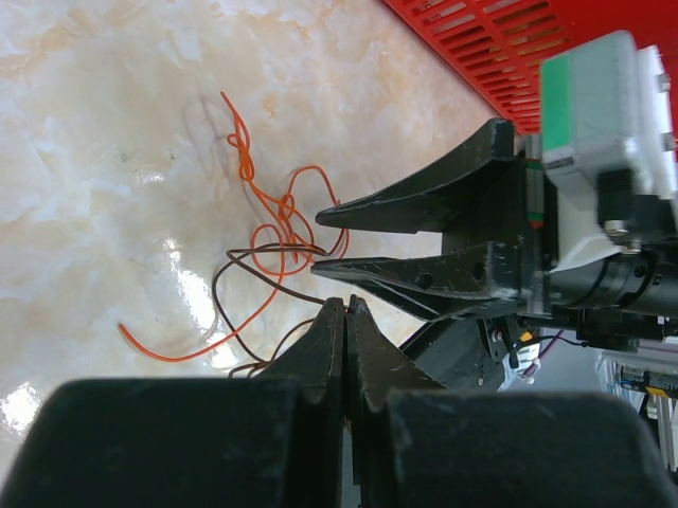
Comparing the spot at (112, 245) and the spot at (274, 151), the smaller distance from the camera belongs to the spot at (112, 245).
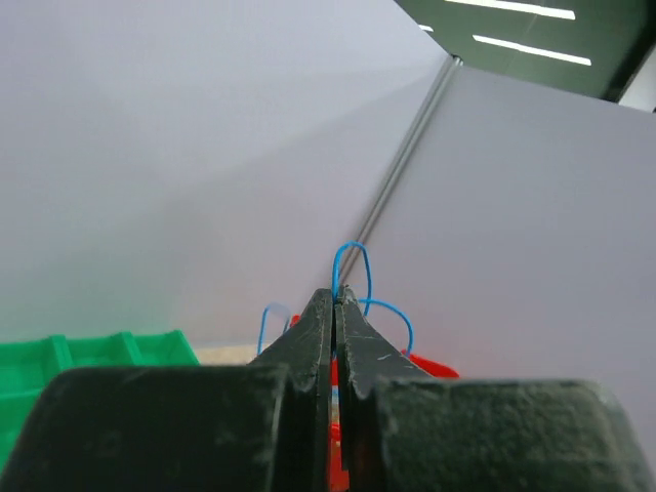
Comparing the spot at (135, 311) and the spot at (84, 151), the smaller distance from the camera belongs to the spot at (84, 151).
